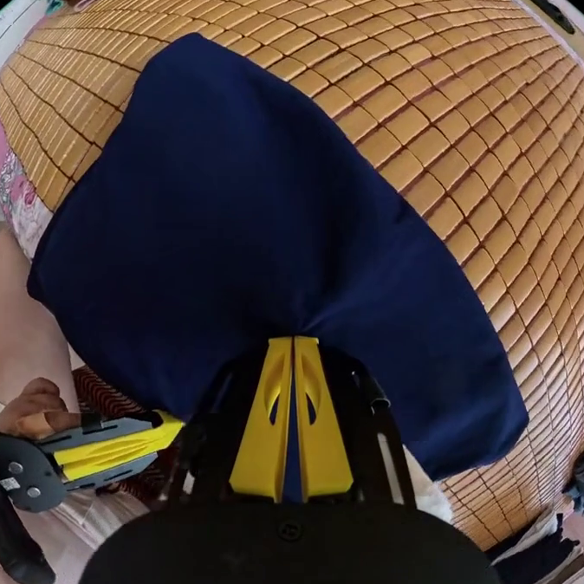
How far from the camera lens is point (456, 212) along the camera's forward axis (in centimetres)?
17.3

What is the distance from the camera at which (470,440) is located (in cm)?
16.6

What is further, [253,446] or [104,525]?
[104,525]

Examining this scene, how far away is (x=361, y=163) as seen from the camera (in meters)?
0.15

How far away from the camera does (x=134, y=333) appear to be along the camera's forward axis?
0.18 meters

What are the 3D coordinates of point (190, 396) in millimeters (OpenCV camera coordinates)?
(-92, 90, 192)

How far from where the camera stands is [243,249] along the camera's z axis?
0.560 feet

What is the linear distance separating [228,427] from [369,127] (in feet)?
0.72

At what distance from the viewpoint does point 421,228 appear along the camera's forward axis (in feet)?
0.52

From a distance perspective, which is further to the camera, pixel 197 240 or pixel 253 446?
pixel 197 240

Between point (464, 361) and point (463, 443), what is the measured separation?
0.09m

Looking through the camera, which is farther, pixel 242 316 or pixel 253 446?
pixel 242 316

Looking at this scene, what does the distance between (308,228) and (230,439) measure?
0.454 ft

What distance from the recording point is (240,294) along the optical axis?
17.5 cm

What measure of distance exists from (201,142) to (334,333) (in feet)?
0.56

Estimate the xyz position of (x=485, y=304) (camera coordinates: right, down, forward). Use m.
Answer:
(0.171, 0.003, 0.177)

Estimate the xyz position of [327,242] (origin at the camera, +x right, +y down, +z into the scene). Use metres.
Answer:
(0.024, -0.034, 0.165)

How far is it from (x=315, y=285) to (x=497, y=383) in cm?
18.4

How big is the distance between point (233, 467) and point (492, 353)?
216 mm

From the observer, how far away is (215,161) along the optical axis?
0.525 feet

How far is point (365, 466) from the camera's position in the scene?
55 mm
